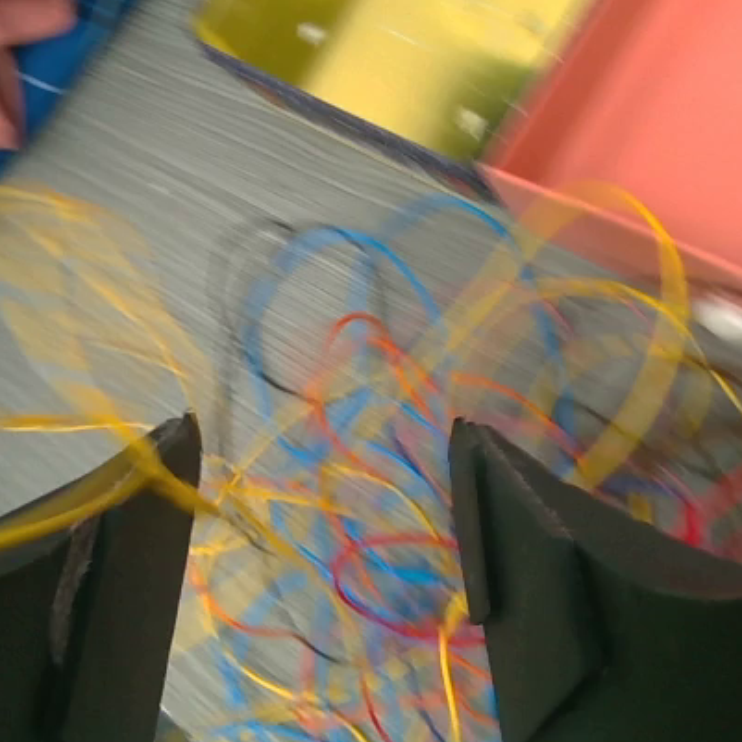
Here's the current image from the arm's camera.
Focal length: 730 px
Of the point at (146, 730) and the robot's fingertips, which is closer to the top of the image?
the robot's fingertips
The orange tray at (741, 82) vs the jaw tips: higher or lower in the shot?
higher
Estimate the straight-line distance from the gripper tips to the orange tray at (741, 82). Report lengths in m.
0.239
